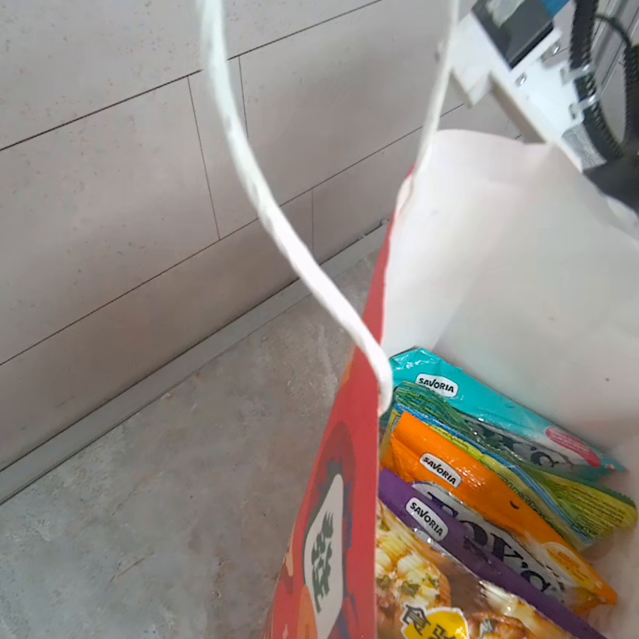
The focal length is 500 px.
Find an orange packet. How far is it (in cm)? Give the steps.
Pixel: (424, 455)
Edge pixels: (478, 544), (518, 491)
Apparent size = sqrt((518 - 478)**2 + (544 - 491)**2) = 66 px
True size ~ 3.5 cm
Depth = focal length * true size / apparent size = 500 * 3.5 / 66 = 26.5 cm
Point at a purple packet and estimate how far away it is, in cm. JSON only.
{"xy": [418, 512], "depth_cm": 25.9}
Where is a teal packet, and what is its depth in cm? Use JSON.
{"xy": [514, 430], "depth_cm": 31.2}
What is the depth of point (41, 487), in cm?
36.4
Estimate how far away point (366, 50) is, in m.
0.394
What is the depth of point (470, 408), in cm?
30.9
